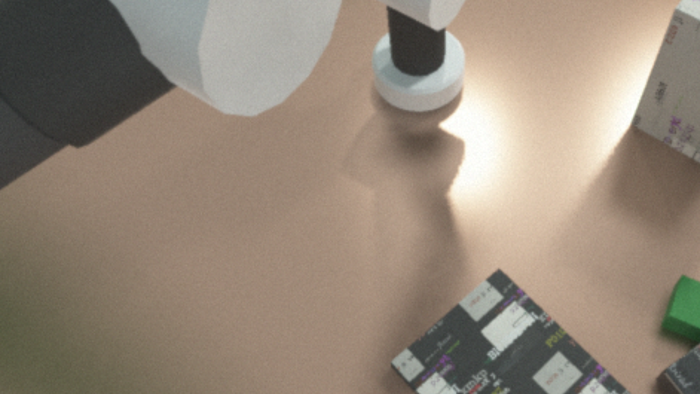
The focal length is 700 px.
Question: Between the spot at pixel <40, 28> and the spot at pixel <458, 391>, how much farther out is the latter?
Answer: 0.324m.

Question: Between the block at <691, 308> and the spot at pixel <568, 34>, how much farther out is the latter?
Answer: 0.203m.

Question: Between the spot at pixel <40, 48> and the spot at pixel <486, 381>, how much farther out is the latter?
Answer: 0.325m.

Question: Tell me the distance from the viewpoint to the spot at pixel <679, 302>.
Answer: 0.569m.

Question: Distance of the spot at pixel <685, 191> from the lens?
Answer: 0.652m.

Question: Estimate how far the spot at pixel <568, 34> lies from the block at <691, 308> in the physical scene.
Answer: 0.348m.

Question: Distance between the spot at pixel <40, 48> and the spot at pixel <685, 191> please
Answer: 0.591m.

